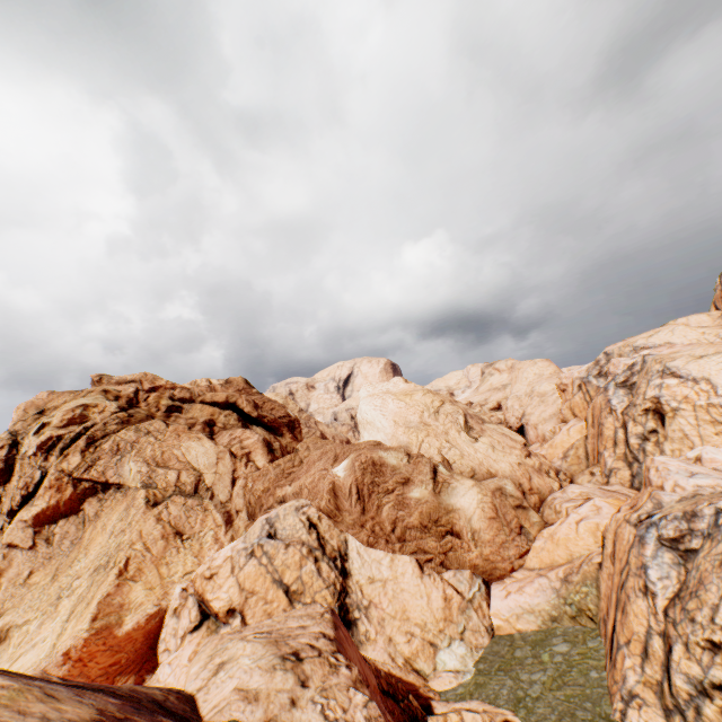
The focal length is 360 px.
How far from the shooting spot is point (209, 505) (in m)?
32.6

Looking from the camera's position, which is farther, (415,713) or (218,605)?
(218,605)

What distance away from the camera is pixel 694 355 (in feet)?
106

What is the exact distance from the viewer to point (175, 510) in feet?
101

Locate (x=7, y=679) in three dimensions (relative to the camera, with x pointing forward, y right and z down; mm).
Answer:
(3754, -3678, 3314)

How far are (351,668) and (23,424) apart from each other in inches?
1605

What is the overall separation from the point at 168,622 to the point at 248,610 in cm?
689

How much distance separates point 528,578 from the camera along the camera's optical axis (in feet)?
85.9

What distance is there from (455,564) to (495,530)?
13.5ft

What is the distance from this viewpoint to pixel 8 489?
1227 inches

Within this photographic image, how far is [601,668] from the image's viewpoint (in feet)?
59.4

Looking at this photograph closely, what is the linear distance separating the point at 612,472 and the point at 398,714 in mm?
31624

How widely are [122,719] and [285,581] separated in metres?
23.9

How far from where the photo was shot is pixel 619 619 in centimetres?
1662

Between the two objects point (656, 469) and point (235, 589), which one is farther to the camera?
point (235, 589)

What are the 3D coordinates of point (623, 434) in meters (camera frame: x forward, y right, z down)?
(35.72, 25.95, 7.31)

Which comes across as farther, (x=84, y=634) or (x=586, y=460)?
(x=586, y=460)

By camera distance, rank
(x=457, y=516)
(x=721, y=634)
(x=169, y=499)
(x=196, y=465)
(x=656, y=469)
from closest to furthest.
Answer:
(x=721, y=634)
(x=656, y=469)
(x=457, y=516)
(x=169, y=499)
(x=196, y=465)

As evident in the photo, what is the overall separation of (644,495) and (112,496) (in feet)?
129

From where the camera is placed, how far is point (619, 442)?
36.2 m

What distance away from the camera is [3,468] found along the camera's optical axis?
102 ft

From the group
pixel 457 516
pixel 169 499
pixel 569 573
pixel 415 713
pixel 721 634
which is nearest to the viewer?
pixel 721 634

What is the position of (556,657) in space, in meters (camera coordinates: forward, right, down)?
(19.88, 10.78, 16.30)
